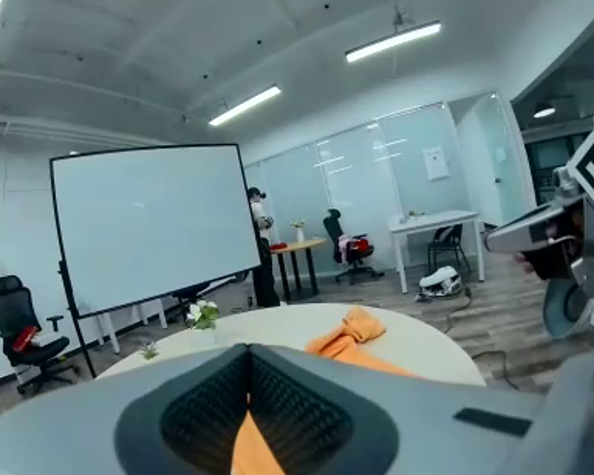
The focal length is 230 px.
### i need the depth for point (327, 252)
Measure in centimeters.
416.9 centimeters

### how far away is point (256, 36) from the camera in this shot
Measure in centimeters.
265.3 centimeters

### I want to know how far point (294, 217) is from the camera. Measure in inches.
168.7 inches

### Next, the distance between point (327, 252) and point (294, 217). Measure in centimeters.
86.4 centimeters

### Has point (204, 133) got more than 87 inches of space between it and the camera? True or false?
true

